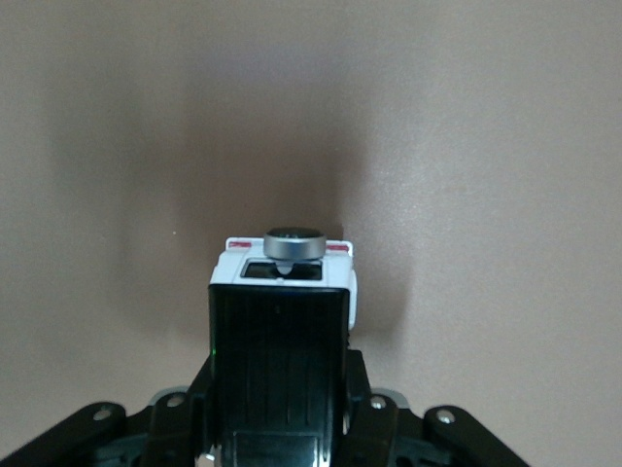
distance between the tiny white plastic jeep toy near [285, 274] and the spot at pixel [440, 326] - 86 millimetres.
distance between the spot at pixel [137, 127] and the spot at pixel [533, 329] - 194 millimetres.
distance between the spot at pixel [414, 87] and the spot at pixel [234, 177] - 82 millimetres.
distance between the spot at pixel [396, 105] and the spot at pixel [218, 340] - 112 millimetres.
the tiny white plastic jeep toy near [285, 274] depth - 124 millimetres.
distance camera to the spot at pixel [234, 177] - 157 millimetres.
